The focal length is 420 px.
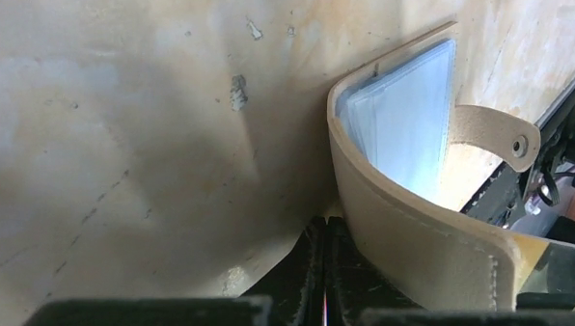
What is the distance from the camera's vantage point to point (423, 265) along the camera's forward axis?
9.3cm

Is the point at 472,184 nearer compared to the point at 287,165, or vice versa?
the point at 287,165

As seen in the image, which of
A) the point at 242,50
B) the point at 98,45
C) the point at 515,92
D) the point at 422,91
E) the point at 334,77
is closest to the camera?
the point at 98,45

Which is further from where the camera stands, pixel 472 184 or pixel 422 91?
pixel 472 184

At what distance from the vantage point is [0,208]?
0.076 meters

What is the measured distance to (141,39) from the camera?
8.2 centimetres

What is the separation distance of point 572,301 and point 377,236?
0.148 feet

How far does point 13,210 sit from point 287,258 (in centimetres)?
5.7

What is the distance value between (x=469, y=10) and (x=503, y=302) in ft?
0.441

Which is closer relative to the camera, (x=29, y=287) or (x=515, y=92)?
(x=29, y=287)

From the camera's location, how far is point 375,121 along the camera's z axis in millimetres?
143

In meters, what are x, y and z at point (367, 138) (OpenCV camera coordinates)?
(0.027, -0.008, 0.141)

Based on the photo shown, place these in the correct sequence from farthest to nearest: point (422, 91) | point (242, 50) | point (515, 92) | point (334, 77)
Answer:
1. point (515, 92)
2. point (422, 91)
3. point (334, 77)
4. point (242, 50)

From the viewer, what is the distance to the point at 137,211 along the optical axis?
0.315 ft

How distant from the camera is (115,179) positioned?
0.292 ft

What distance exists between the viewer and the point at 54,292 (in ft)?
0.294

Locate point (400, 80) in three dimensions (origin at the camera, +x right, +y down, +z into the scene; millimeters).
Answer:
(40, -29, 146)

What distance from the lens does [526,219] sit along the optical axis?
0.462 metres

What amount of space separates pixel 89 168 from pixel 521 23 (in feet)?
0.757

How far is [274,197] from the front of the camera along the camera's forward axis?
0.420 feet

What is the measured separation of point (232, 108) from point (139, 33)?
0.029 meters

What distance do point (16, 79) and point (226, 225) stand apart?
2.46 inches

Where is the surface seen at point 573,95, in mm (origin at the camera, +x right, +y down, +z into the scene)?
(280, -66, 383)
